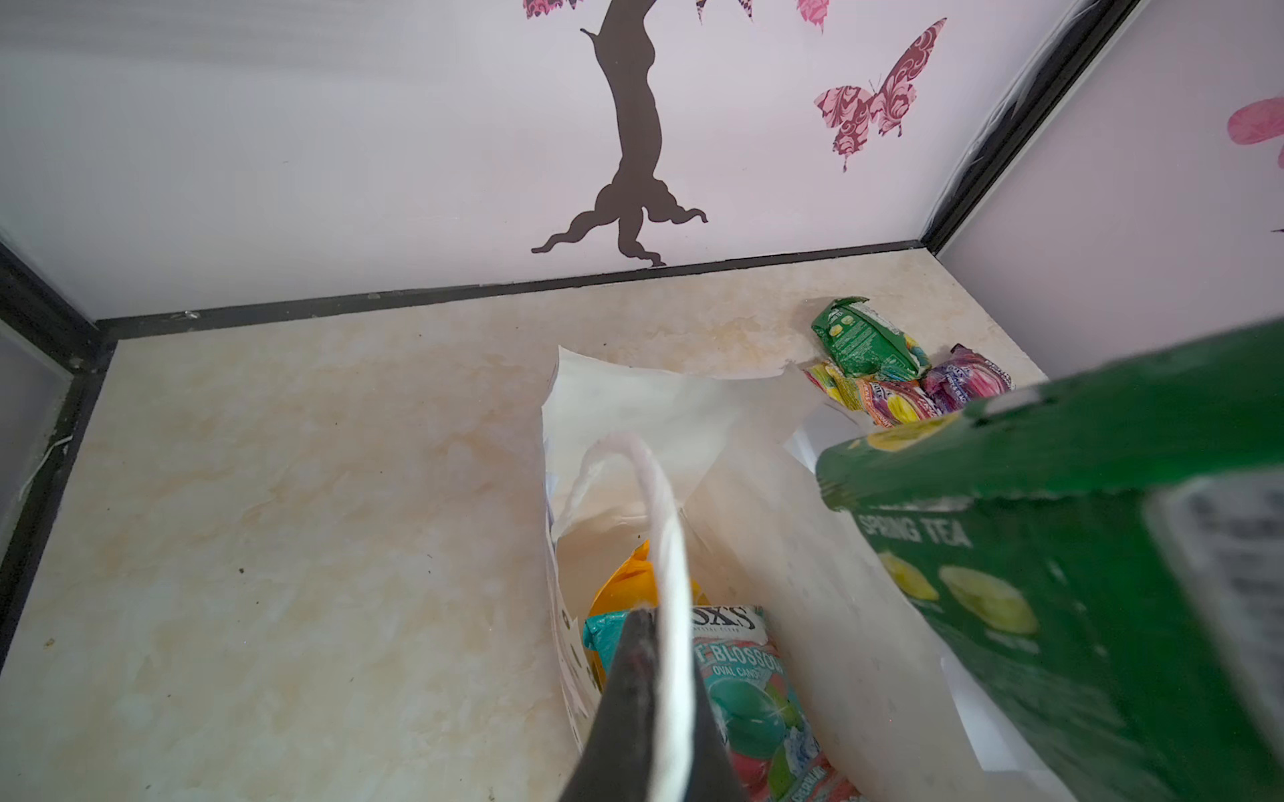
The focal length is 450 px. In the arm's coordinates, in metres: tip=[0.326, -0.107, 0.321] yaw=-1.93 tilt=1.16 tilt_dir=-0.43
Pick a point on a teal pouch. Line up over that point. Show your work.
Teal pouch: pixel (750, 688)
Going straight down, the gripper lands at: (579, 736)
Gap right in the image: about 0.085 m
Gap up in the image: about 0.014 m
Image right, in the arm's axes = (cos(yaw), sin(yaw)) = (cos(-1.93), sin(-1.93)) = (-0.352, -0.936)
Image up, in the arm's axes = (-sin(yaw), cos(yaw)) = (0.936, -0.352)
Move = gap right * image right + gap up * image up = 0.085 * (-0.352, -0.936) + 0.014 * (0.936, -0.352) = (-0.017, -0.084) m
Target = tip + move = (0.326, -0.107) + (-0.017, -0.084) = (0.309, -0.191) m
Length of the move = sqrt((-0.017)^2 + (-0.084)^2) = 0.086 m
Lined up before the move (within 0.02 m)? 0.086 >= 0.02, so no
